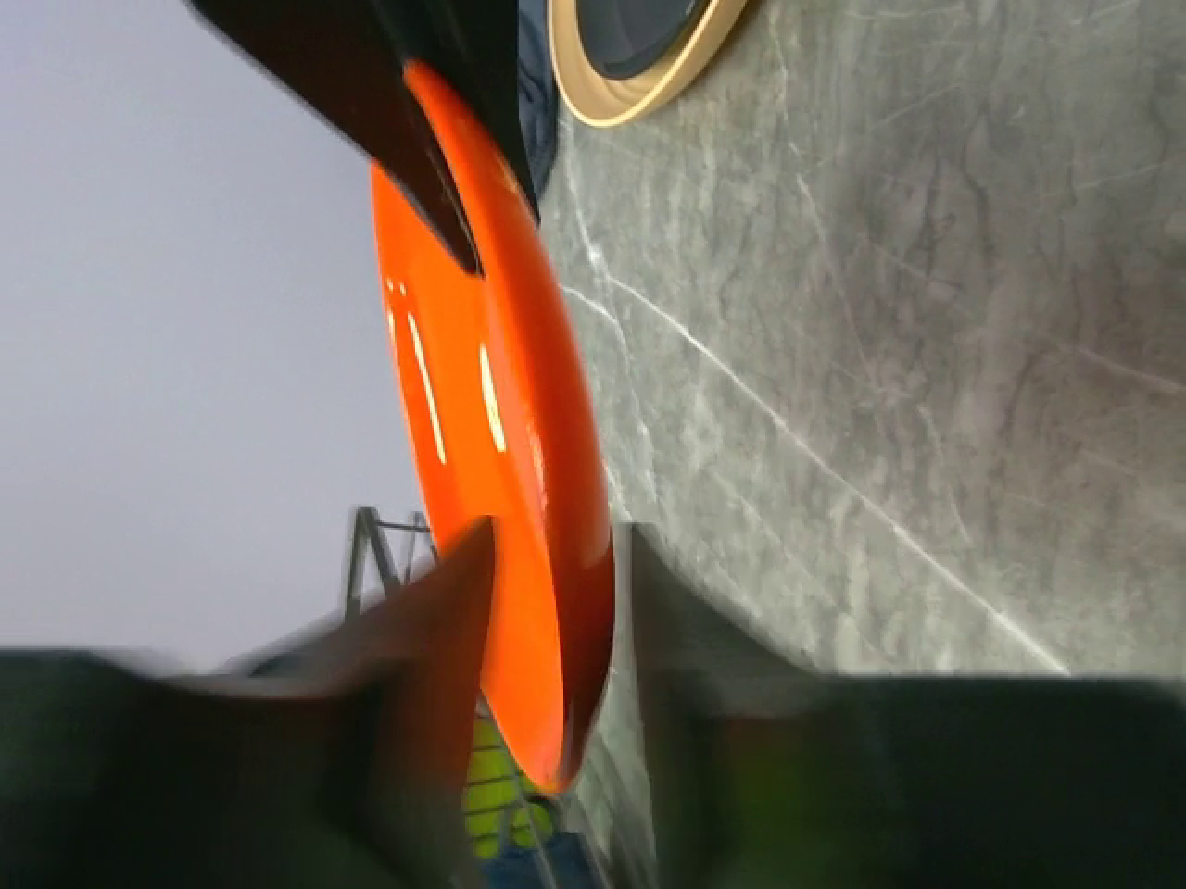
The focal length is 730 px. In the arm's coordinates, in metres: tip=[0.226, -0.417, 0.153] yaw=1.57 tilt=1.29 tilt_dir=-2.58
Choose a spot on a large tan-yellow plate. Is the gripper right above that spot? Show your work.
Large tan-yellow plate: pixel (599, 100)
Going straight down, the gripper lands at: (979, 529)
Error right in the image ~ -0.185 m
Error up in the image ~ 0.216 m
Image right, in the arm's axes = (cos(yaw), sin(yaw)) = (cos(1.57), sin(1.57)) = (0.001, 1.000)
Image up, in the arm's axes = (-sin(yaw), cos(yaw)) = (-1.000, 0.001)
Move = error right * image right + error up * image up = -0.185 * (0.001, 1.000) + 0.216 * (-1.000, 0.001) = (-0.216, -0.185) m
Goal = tip + move = (0.226, -0.417) + (-0.216, -0.185) = (0.010, -0.602) m
Length of the move = sqrt((-0.216)**2 + (-0.185)**2) = 0.284 m
Lined up (within 0.02 m)? 0.284 >= 0.02, so no
